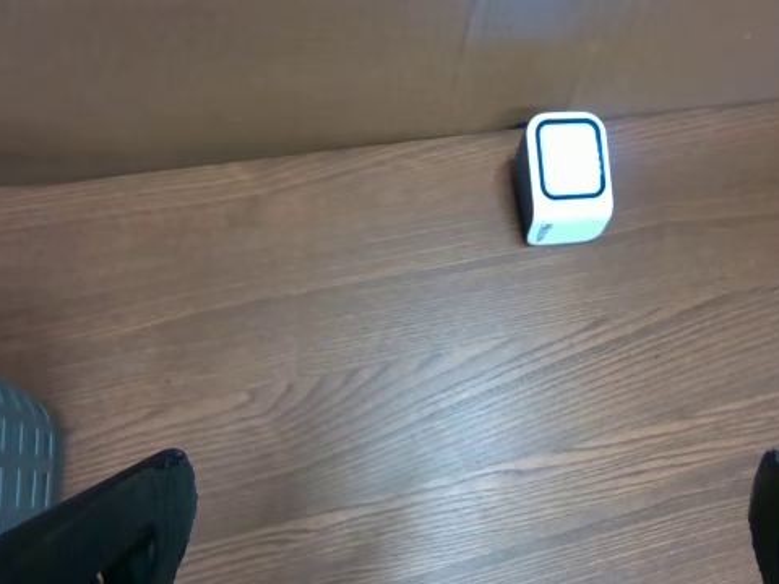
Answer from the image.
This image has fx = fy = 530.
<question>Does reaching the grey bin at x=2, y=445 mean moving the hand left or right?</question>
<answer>left</answer>
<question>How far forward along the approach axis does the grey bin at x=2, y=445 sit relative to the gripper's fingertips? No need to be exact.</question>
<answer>about 20 cm</answer>
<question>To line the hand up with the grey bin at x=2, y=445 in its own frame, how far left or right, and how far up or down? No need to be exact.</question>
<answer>left by 32 cm / down by 18 cm</answer>
